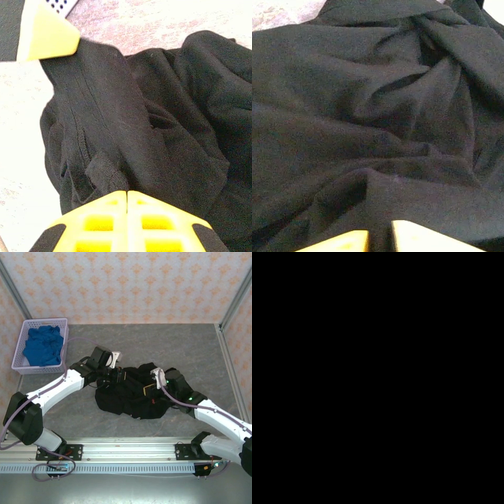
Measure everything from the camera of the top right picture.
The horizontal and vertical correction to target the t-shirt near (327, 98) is 36mm to the left and 3mm up.
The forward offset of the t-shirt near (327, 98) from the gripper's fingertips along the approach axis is 119mm.
